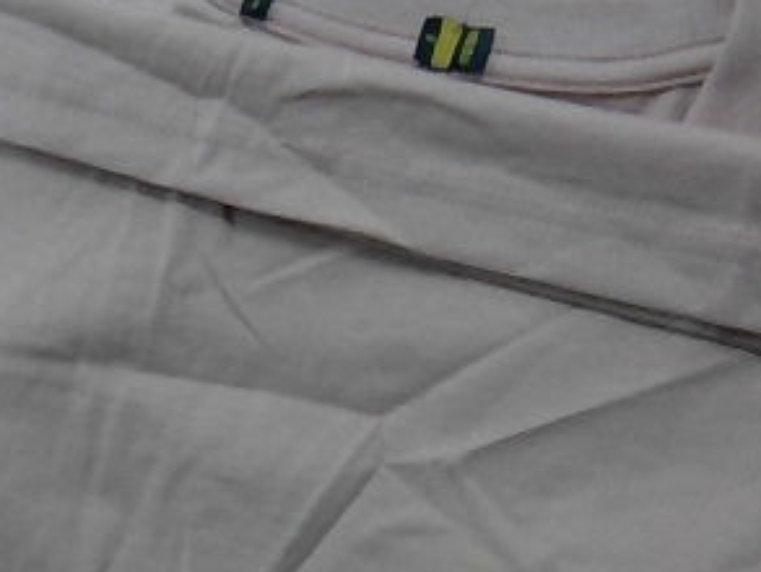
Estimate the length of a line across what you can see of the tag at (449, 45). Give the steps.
Real size ≈ 1.6 cm
Opposite edges: (420, 38), (486, 54)
Size in the image = √((486 − 420)² + (54 − 38)²) = 68 px
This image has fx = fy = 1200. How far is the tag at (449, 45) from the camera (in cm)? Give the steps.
Depth = focal length × real size / size in the image = 1200 × 1.6 / 68 = 28.2 cm
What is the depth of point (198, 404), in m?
0.300
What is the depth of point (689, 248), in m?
0.268
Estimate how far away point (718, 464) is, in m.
0.266
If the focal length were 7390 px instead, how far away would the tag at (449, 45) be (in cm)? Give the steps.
Depth = focal length × real size / size in the image = 7390 × 1.6 / 68 = 173.9 cm
